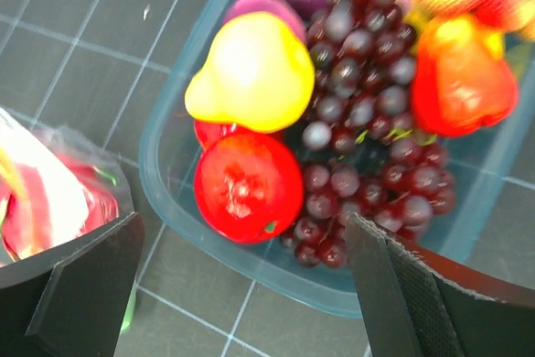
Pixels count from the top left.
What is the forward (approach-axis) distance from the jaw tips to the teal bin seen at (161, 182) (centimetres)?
9.7 centimetres
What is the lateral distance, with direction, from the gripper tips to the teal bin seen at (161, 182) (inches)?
2.6 inches left
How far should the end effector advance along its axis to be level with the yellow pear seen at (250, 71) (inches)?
4.2 inches
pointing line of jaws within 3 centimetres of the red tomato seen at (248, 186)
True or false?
false
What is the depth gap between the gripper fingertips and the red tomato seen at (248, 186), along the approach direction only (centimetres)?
6.6 centimetres
